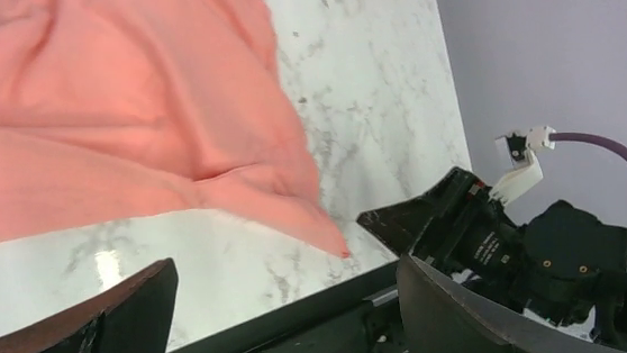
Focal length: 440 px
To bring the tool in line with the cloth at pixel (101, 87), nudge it left.
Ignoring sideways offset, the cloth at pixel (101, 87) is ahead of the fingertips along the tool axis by 25.7 cm.
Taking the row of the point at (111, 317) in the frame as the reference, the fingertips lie above it.
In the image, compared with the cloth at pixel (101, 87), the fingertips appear lower.
